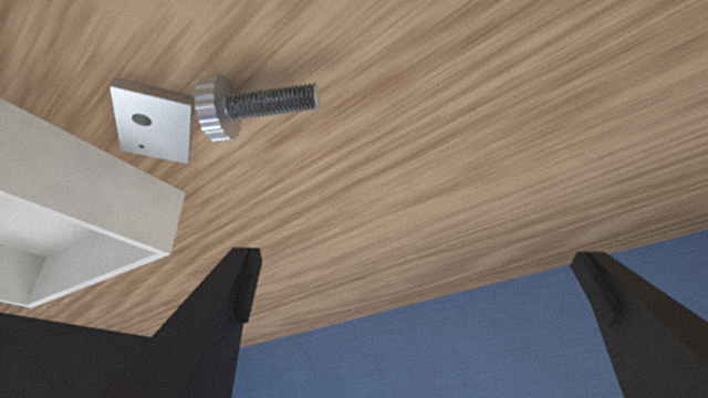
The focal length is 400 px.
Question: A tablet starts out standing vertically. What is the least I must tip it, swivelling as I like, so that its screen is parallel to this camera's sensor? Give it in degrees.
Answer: Approx. 32°

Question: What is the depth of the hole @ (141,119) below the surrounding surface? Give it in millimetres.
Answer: Approx. 6 millimeters

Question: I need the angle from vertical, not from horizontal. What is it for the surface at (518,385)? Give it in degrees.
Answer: Approx. 0°

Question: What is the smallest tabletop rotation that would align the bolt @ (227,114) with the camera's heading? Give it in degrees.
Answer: Approx. 81°

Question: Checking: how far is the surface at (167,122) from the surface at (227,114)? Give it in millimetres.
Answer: Approx. 58 millimeters

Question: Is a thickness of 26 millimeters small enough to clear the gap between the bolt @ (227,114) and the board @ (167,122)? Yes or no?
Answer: No

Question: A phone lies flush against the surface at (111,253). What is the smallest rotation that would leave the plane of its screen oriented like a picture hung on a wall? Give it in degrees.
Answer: Approx. 0°

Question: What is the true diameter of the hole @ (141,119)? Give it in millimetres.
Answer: Approx. 12 millimeters

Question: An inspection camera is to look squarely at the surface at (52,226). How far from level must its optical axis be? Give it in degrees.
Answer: Approx. 90°

